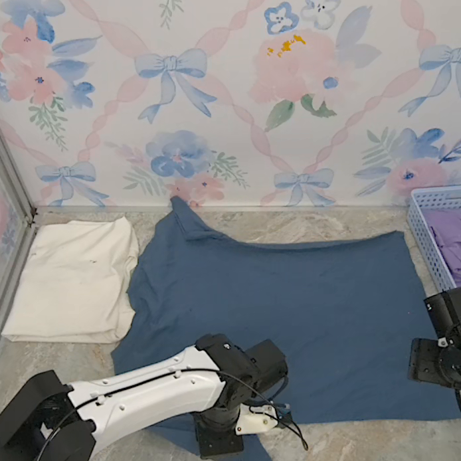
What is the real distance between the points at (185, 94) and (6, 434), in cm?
76.8
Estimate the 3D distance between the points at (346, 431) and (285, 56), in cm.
71.3
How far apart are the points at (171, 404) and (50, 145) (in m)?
0.81
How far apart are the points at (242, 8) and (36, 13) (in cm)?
37.4
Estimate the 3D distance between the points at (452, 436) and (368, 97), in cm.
67.9
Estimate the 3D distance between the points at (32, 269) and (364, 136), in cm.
78.9
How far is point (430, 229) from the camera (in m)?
1.08
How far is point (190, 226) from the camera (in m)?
1.19
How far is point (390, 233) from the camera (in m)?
1.18
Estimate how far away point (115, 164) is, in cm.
115.6
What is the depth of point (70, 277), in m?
1.09
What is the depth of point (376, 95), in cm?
103.2
